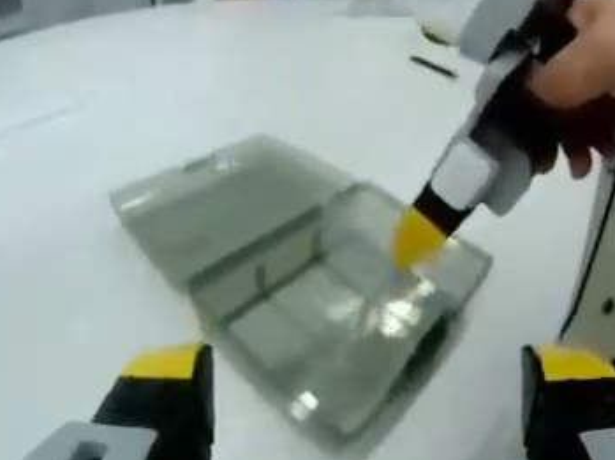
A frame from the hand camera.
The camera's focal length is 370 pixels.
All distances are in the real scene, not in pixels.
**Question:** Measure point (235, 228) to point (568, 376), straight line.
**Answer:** Measured point to point, point (235, 228) and point (568, 376) are 24.0 cm apart.

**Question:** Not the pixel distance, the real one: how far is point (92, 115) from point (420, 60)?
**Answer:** Measured in 3D, the distance from point (92, 115) to point (420, 60) is 64.7 cm.

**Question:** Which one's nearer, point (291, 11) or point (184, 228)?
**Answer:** Looking at point (291, 11) and point (184, 228), the camera sits closer to point (184, 228).

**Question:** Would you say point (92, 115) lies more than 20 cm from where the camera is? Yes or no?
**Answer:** Yes.

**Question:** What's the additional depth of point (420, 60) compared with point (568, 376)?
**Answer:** The camera's distance to point (420, 60) is greater than its distance to point (568, 376) by 64.2 cm.

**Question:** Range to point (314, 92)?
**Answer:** The depth of point (314, 92) is 52.1 cm.

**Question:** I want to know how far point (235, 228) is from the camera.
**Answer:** Measured from the camera, point (235, 228) is 28.0 cm away.

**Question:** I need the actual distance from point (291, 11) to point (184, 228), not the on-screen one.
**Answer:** distance from point (291, 11) to point (184, 228) is roughly 97.3 cm

